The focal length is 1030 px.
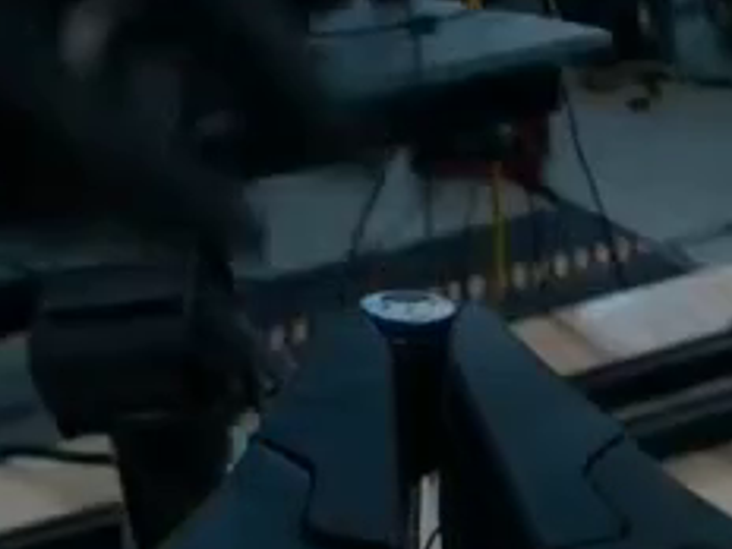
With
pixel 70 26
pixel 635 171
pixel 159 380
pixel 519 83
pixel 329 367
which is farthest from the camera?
pixel 635 171

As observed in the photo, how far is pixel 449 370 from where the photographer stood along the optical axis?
91 mm

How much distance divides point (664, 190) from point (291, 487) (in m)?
3.458

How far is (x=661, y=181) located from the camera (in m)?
3.445

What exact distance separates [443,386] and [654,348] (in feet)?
1.795

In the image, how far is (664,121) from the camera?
407.4cm

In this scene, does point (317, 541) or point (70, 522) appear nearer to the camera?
point (317, 541)

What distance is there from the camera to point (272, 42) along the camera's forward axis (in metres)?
0.220

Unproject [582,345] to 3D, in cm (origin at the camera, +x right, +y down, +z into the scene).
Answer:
(13.0, 4.2, 64.6)

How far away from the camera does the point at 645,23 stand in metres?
4.392

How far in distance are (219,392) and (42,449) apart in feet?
0.730

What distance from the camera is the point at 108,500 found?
0.554 meters

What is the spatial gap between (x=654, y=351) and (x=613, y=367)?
0.090ft

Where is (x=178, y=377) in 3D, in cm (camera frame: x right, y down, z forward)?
(-7.8, 4.2, 42.6)

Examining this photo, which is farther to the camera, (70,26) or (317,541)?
(70,26)

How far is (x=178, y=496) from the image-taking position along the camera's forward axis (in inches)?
18.06

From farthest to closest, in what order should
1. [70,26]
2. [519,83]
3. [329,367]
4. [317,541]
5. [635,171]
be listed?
1. [635,171]
2. [519,83]
3. [70,26]
4. [329,367]
5. [317,541]

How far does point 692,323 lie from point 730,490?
0.173 m

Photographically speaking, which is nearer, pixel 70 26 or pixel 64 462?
pixel 70 26

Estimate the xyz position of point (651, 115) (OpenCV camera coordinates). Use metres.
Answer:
(1.139, -0.645, 4.187)

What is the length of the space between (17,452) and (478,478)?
23.06 inches

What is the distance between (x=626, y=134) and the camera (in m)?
3.977

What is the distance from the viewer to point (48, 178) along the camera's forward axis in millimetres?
219
